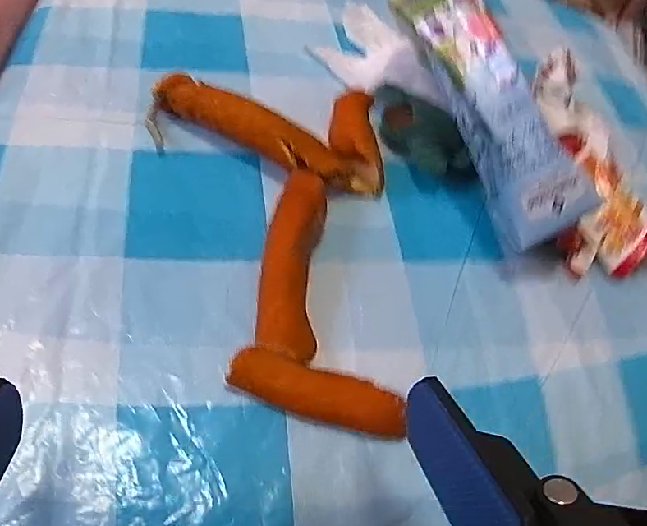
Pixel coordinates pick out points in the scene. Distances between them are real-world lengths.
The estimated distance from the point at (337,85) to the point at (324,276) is 115 mm.
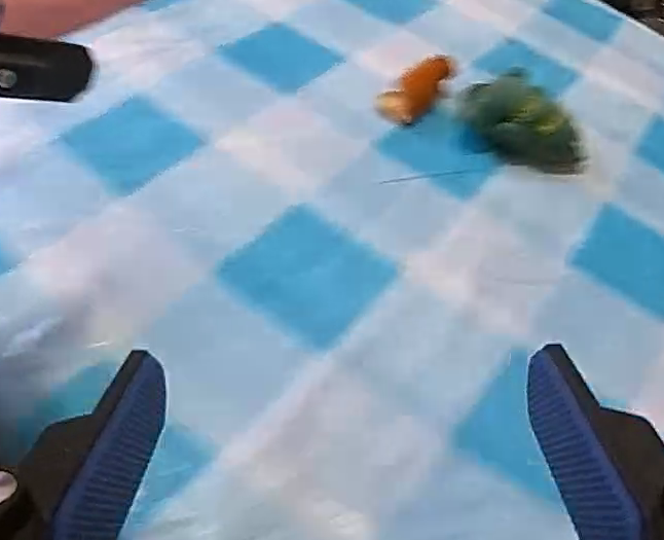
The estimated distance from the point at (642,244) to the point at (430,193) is 111 mm.
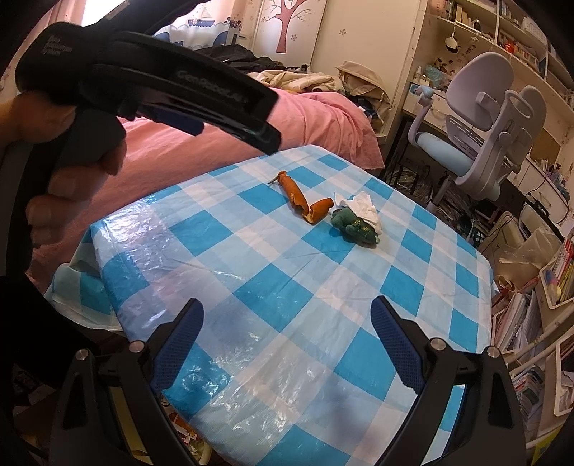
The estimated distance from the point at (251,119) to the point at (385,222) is 310 mm.
